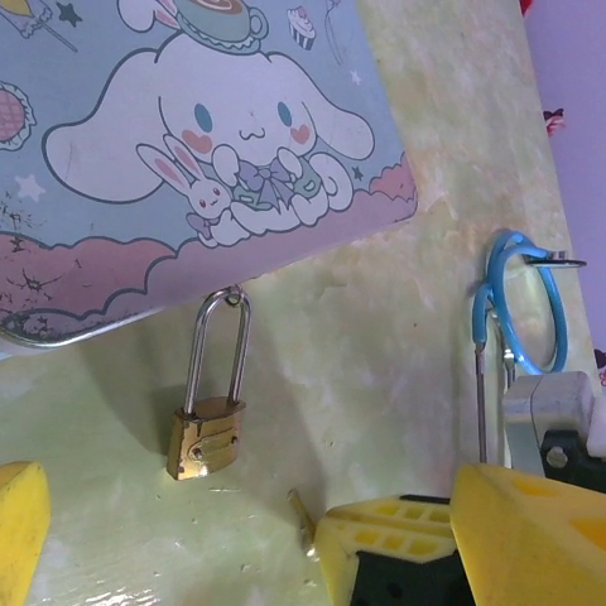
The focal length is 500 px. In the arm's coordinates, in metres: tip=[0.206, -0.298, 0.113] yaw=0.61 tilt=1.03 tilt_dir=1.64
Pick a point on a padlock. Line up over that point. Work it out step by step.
Padlock: at (206, 434)
Going straight down, the gripper lands at: (59, 456)
Error right in the picture ≈ 0.046 m
Error up in the picture ≈ 0.010 m
Picture right, in the arm's axes = (cos(yaw), sin(yaw)) = (cos(0.61), sin(0.61)) = (0.820, 0.573)
Picture up, in the arm's axes = (-sin(yaw), cos(yaw)) = (-0.573, 0.820)
Move = error right × picture right + error up × picture up = 0.046 × (0.820, 0.573) + 0.010 × (-0.573, 0.820) = (0.032, 0.035) m
Goal = tip + move = (0.206, -0.298) + (0.032, 0.035) = (0.238, -0.263) m
Distance to move = √(0.032² + 0.035²) = 0.047 m
Lined up before the move (within 0.02 m)? 0.047 ≥ 0.02, so no
